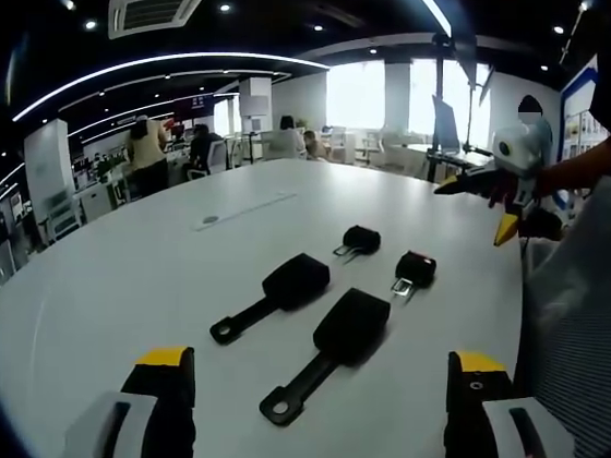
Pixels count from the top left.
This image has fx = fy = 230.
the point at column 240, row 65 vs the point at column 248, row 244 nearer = point at column 248, row 244
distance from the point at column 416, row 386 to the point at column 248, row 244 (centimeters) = 31.4
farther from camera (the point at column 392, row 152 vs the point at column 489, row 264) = point at column 392, row 152
